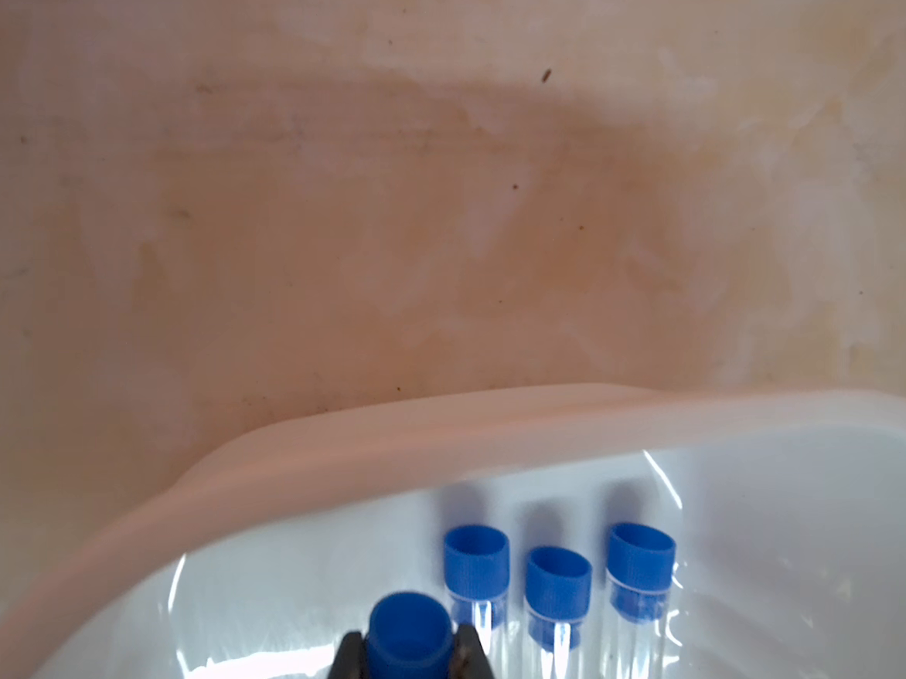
[request] How wide is the blue cap near (478,563) from the gripper's point of view?
[reply] approximately 15 mm
[request] What is the distance between the camera and the blue-capped test tube near (638,547)?
[reply] approximately 131 mm
